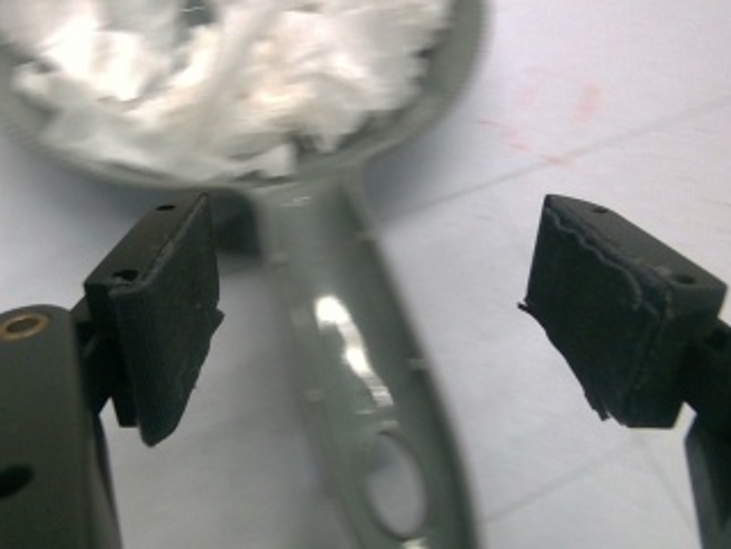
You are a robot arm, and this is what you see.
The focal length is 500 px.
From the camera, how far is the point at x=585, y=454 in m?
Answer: 0.14 m
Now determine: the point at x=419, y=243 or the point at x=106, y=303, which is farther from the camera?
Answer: The point at x=419, y=243
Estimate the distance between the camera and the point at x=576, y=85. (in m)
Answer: 0.20 m
